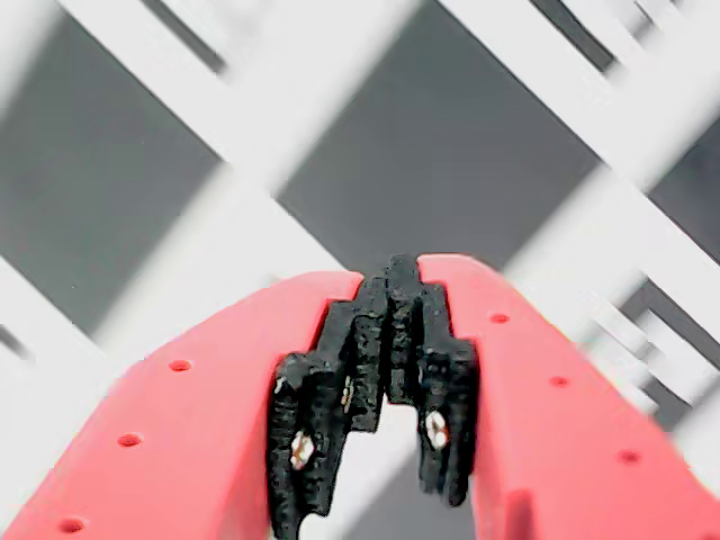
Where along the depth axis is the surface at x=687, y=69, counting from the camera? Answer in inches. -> Approx. 7.4 inches
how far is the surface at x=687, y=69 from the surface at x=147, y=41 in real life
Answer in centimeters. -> Approx. 15.4 centimeters
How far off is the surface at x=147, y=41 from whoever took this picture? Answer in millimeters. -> Approx. 217 millimeters
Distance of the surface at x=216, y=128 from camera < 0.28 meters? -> Yes
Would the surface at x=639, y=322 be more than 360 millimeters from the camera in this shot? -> No
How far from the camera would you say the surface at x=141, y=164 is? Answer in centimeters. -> Approx. 22.6 centimeters
